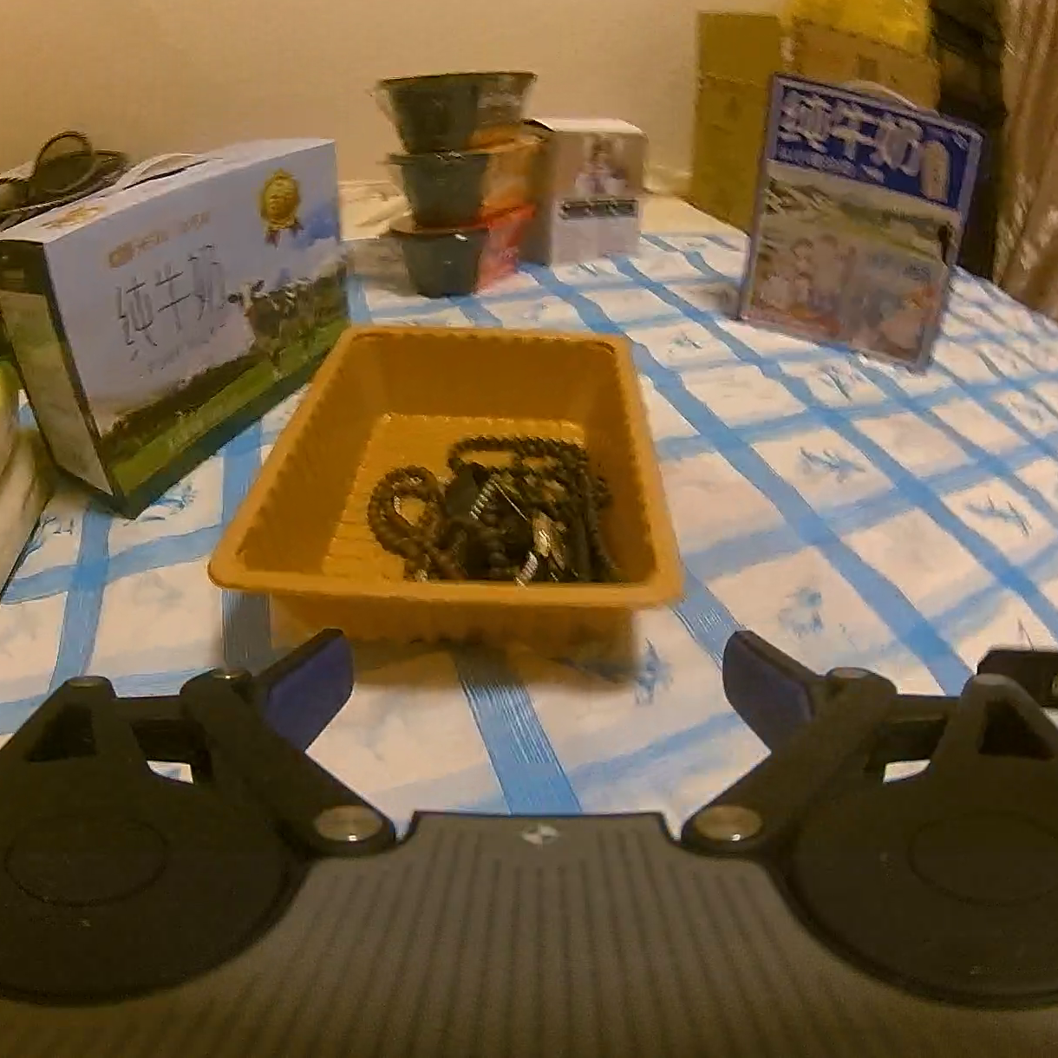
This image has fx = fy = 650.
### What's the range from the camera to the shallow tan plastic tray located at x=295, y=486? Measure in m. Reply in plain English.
The z-distance from the camera to the shallow tan plastic tray located at x=295, y=486 is 0.341 m.

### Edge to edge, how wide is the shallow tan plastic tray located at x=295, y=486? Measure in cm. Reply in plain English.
The real-world width of the shallow tan plastic tray located at x=295, y=486 is close to 21.3 cm.

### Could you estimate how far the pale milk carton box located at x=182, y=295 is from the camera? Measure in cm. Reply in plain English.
The distance between the lens and the pale milk carton box located at x=182, y=295 is 37.7 cm.

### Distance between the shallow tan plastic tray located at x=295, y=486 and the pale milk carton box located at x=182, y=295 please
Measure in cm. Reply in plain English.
Measured point to point, the shallow tan plastic tray located at x=295, y=486 and the pale milk carton box located at x=182, y=295 are 17.0 cm apart.

